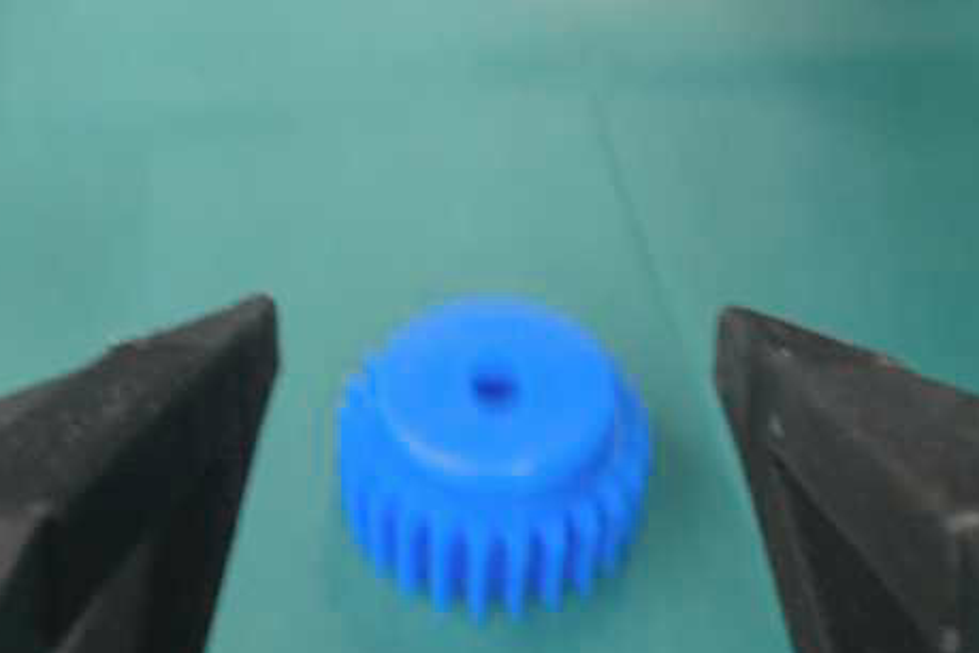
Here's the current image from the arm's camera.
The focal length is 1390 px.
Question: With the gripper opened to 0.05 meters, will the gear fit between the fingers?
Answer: no

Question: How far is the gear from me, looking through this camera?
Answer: 0.326 meters

